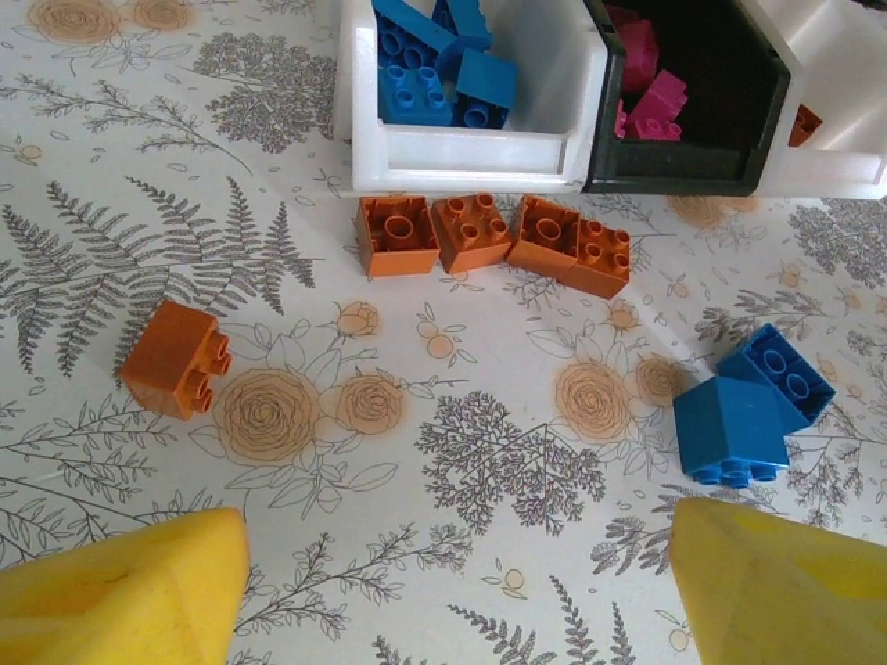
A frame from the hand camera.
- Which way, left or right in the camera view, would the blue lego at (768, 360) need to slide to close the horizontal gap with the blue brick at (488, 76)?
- Left
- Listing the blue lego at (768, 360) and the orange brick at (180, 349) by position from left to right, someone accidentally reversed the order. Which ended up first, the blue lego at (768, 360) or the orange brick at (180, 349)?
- The blue lego
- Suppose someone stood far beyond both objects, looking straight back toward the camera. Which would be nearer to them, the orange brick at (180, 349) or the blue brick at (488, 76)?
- The blue brick
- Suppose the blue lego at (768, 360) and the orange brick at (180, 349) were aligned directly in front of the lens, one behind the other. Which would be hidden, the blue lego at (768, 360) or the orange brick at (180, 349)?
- The blue lego
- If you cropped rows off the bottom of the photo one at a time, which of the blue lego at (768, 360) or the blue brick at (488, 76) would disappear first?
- The blue lego
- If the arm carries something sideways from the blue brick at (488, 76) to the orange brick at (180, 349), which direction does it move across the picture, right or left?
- Left
